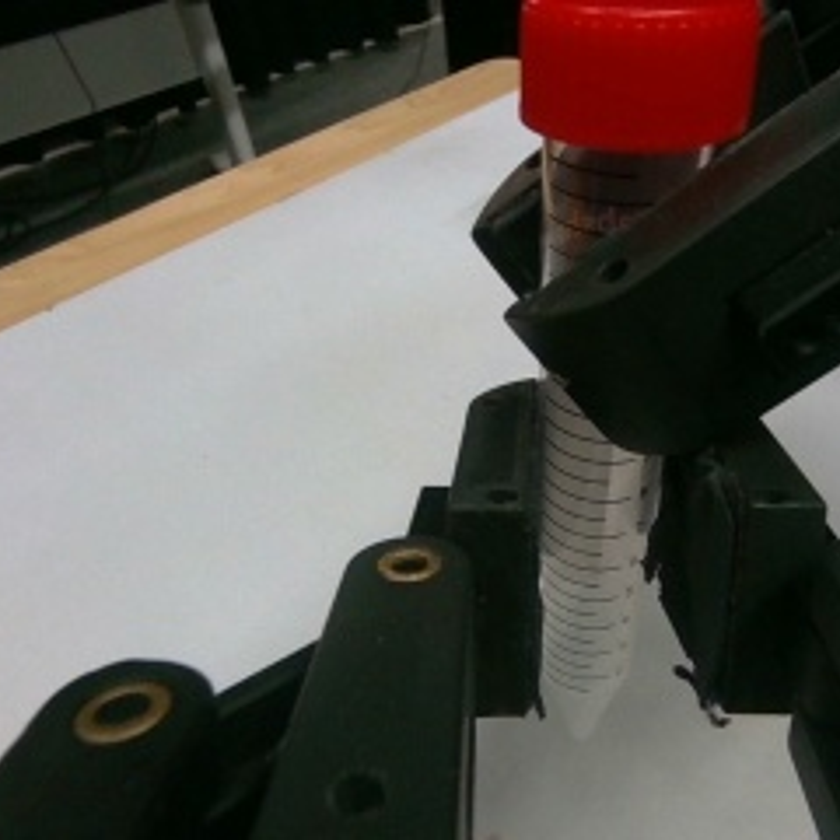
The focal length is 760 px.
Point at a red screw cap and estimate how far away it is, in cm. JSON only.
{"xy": [638, 64], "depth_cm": 6.8}
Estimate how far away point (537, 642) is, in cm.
8.3
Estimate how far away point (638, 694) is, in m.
0.20
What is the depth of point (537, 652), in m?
0.08
